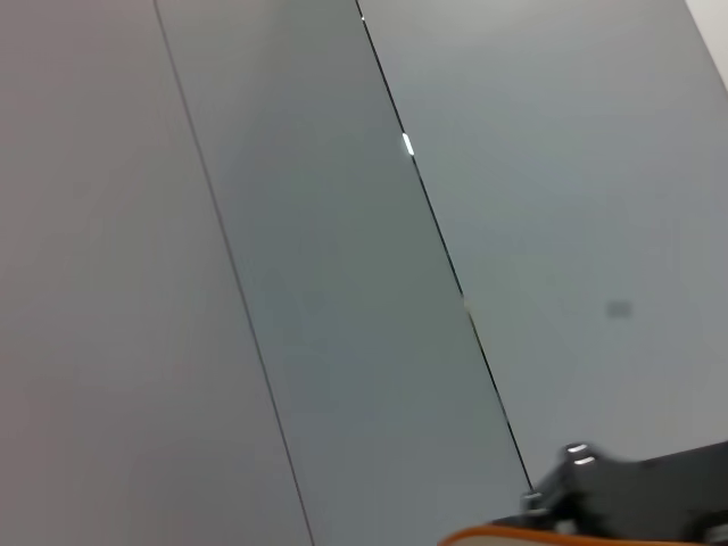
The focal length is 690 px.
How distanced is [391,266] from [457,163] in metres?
0.205

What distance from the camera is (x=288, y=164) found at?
82.5cm

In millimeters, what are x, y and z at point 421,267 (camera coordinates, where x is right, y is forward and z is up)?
(90, 953, 12)

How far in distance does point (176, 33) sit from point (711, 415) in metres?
0.737

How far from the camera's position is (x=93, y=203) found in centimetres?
61.0

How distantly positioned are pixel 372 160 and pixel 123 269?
448mm

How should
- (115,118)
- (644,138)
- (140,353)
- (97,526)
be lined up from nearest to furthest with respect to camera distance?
(97,526), (140,353), (115,118), (644,138)

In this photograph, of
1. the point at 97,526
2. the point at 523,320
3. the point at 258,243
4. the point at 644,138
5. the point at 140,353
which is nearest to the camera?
the point at 97,526

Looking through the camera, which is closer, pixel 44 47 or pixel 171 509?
pixel 171 509

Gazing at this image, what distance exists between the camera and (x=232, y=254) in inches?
27.93

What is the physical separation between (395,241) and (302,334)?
0.247 meters

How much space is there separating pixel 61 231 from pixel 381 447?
0.398 m

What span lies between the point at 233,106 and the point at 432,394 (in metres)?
0.420

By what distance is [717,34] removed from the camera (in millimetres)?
820

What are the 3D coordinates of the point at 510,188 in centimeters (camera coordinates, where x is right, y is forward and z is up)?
(21.1, 95.1, 12.1)

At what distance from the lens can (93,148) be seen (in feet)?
2.064

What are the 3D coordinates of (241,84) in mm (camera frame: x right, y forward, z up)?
(-132, 804, 222)

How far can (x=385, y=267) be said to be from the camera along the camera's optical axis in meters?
0.892

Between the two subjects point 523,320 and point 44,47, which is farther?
point 523,320

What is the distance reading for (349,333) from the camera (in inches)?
31.27

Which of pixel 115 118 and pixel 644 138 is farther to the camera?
pixel 644 138

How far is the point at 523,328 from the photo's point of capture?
3.103 ft

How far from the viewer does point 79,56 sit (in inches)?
25.57
